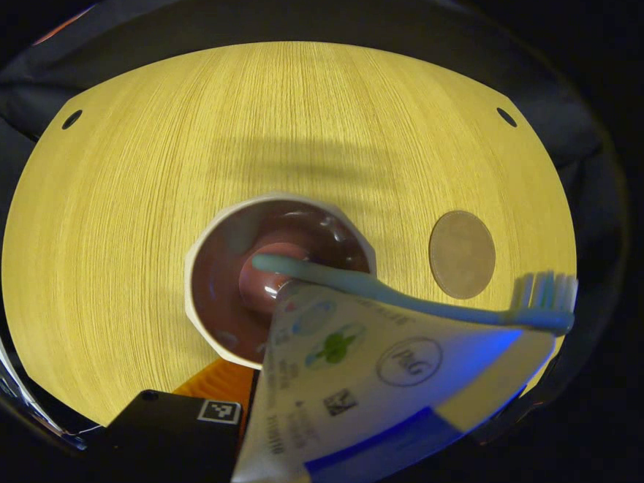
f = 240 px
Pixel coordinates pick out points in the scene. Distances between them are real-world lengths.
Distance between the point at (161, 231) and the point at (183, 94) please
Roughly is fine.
about 26 cm
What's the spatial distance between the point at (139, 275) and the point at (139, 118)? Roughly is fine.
about 28 cm
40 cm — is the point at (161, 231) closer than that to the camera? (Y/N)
Y
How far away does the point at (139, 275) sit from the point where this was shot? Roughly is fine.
about 21 cm
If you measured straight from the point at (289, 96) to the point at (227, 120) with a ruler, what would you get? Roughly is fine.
about 10 cm
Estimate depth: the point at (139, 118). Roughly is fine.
about 23 cm
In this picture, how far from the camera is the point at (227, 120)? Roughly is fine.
about 26 cm
